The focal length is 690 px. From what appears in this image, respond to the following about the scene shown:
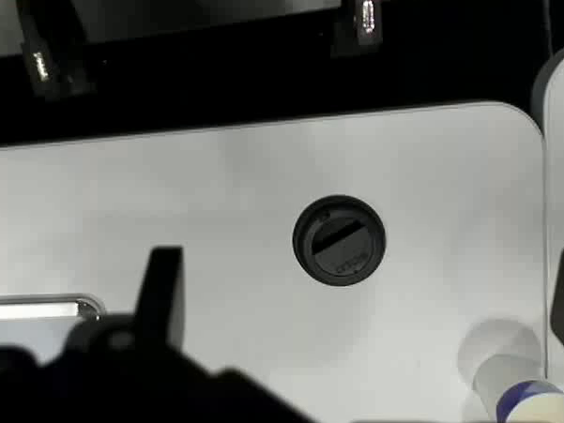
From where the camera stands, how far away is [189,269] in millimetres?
593

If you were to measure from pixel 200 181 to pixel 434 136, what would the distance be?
201 mm

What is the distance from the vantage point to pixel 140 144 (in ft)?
1.85

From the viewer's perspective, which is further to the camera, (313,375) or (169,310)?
(313,375)

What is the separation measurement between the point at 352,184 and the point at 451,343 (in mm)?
175

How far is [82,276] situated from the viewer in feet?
1.92

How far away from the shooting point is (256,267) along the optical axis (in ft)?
1.97

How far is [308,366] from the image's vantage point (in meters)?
0.62

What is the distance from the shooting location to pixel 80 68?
0.49 m

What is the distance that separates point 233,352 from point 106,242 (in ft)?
0.49

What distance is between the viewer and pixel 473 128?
0.59 meters

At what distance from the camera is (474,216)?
0.61 m

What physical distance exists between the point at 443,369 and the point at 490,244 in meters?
0.12

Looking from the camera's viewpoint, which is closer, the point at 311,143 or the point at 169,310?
the point at 169,310

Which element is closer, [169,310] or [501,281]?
[169,310]

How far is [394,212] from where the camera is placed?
599 mm

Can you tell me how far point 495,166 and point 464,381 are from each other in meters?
0.20

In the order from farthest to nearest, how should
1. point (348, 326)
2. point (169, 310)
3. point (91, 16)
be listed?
1. point (348, 326)
2. point (91, 16)
3. point (169, 310)

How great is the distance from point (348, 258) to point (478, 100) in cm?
17.2

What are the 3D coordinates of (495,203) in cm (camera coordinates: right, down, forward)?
(18.3, -0.7, 60.7)

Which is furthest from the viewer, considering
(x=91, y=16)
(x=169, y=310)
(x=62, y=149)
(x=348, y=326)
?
(x=348, y=326)

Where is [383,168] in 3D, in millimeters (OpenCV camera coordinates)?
(85, -37, 589)

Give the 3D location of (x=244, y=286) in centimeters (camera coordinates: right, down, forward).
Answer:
(-3.3, 6.6, 60.2)
